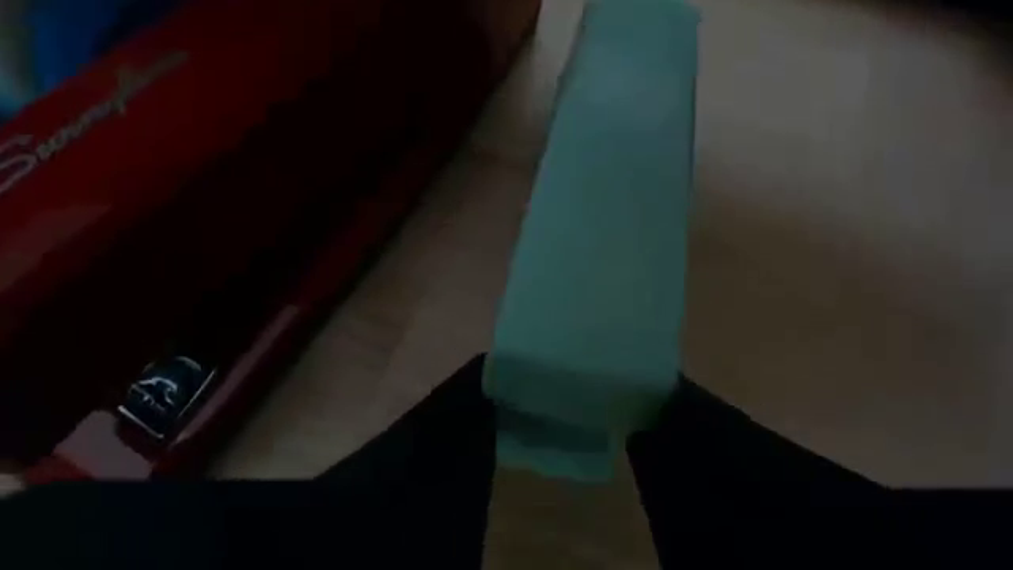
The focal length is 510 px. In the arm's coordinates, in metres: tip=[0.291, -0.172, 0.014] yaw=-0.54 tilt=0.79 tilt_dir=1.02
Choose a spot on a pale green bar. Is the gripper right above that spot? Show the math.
Pale green bar: pixel (602, 271)
Going straight down, the gripper lands at: (557, 375)
Offset right in the image ≈ 0.005 m
Offset up in the image ≈ 0.008 m
Image right, in the arm's axes = (cos(yaw), sin(yaw)) = (cos(-0.54), sin(-0.54)) = (0.858, -0.514)
Image up, in the arm's axes = (-sin(yaw), cos(yaw)) = (0.514, 0.858)
Move = offset right × image right + offset up × image up = 0.005 × (0.858, -0.514) + 0.008 × (0.514, 0.858) = (0.008, 0.004) m
New position = tip + move = (0.291, -0.172) + (0.008, 0.004) = (0.299, -0.168) m
Length of the move = √(0.008² + 0.004²) = 0.009 m
Lined up (within 0.02 m)? 0.009 < 0.02, so yes
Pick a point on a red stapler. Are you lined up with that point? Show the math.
Red stapler: pixel (174, 206)
Going straight down, the gripper lands at: (557, 375)
Offset right in the image ≈ -0.068 m
Offset up in the image ≈ 0.021 m
Image right, in the arm's axes = (cos(yaw), sin(yaw)) = (cos(-0.54), sin(-0.54)) = (0.858, -0.514)
Image up, in the arm's axes = (-sin(yaw), cos(yaw)) = (0.514, 0.858)
Move = offset right × image right + offset up × image up = -0.068 × (0.858, -0.514) + 0.021 × (0.514, 0.858) = (-0.048, 0.053) m
New position = tip + move = (0.291, -0.172) + (-0.048, 0.053) = (0.243, -0.119) m
Length of the move = √((-0.048)² + 0.053²) = 0.072 m
Lined up (within 0.02 m)? 0.072 ≥ 0.02, so no
